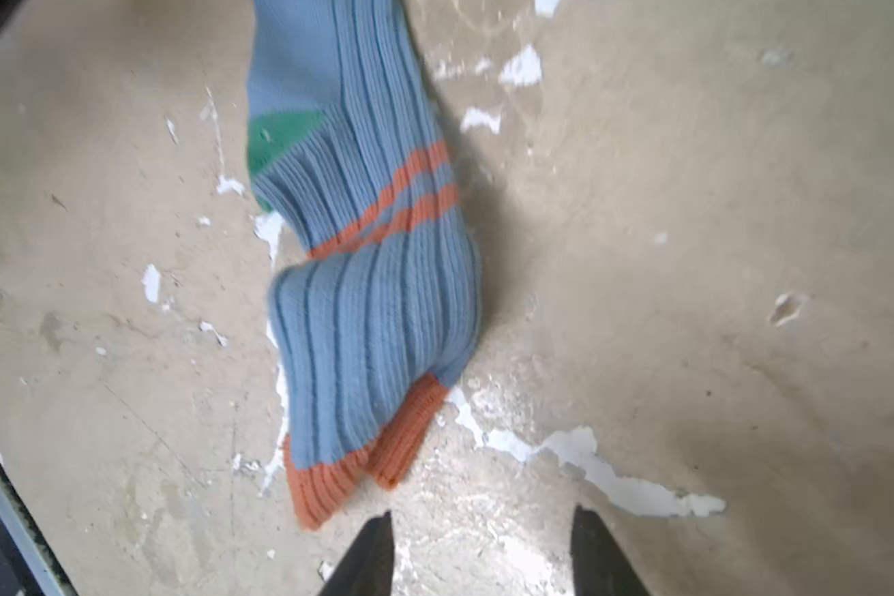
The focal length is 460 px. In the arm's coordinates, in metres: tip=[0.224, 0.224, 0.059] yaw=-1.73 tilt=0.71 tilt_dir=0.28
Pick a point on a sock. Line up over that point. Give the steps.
Sock: pixel (378, 309)
Going straight down, the gripper lands at: (537, 484)
Error right in the picture ≈ -0.039 m
Error up in the picture ≈ 0.048 m
Picture right, in the arm's axes = (cos(yaw), sin(yaw)) = (cos(-1.73), sin(-1.73)) = (-0.159, -0.987)
Picture up, in the arm's axes = (-sin(yaw), cos(yaw)) = (0.987, -0.159)
Move = error right × picture right + error up × picture up = -0.039 × (-0.159, -0.987) + 0.048 × (0.987, -0.159) = (0.054, 0.031) m
Goal = tip + move = (0.224, 0.224) + (0.054, 0.031) = (0.278, 0.255) m
Length of the move = √(0.054² + 0.031²) = 0.062 m
Lined up before moving (within 0.02 m)? 0.062 ≥ 0.02, so no
